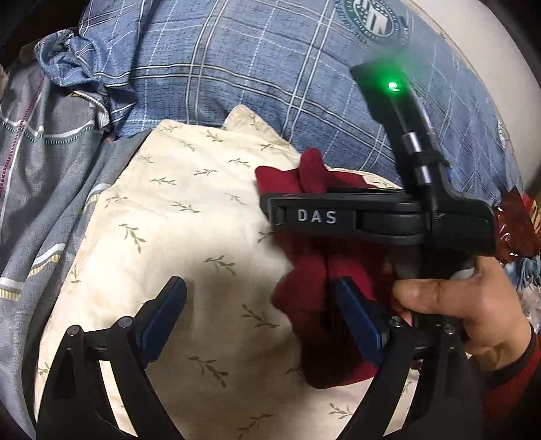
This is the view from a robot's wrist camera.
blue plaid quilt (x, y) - (257, 68)
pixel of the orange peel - Can't see any orange peel
